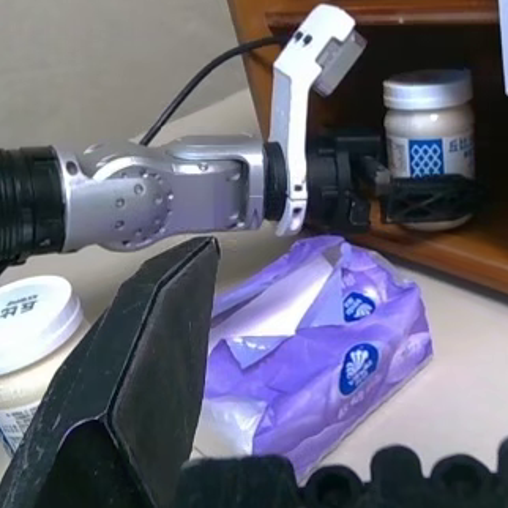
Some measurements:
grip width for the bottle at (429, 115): 2.1 inches.
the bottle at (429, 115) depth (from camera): 14.3 inches.
